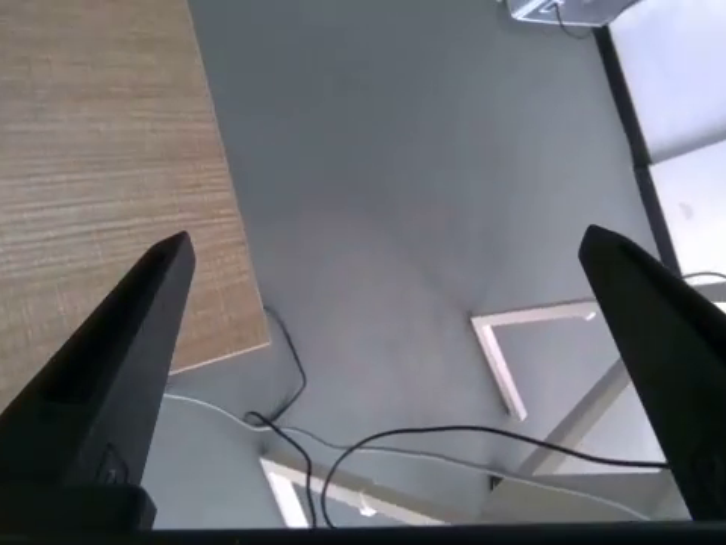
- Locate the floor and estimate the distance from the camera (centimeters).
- (378, 377), 121 cm
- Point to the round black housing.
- I don't see a round black housing.
